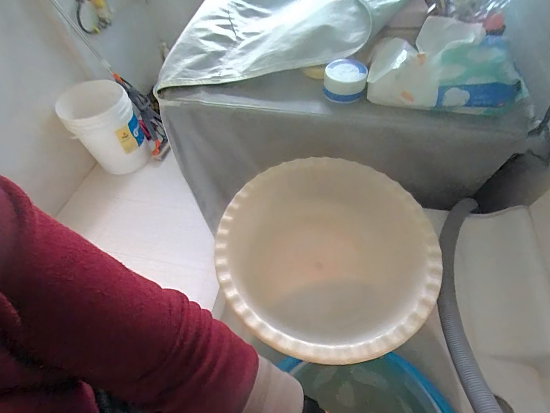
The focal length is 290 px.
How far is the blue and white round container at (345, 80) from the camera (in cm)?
49.5
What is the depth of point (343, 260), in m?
0.40
